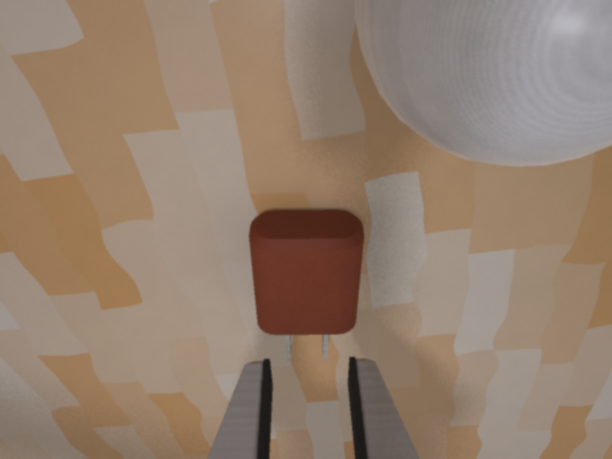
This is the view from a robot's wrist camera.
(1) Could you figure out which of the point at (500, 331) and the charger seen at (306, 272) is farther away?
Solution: The point at (500, 331)
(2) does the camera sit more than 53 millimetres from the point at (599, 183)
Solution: Yes
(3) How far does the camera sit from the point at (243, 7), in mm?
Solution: 102 millimetres
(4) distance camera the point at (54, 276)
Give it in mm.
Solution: 150 millimetres
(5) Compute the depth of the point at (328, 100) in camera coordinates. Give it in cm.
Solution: 11.5 centimetres
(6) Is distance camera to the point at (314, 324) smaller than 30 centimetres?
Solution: Yes
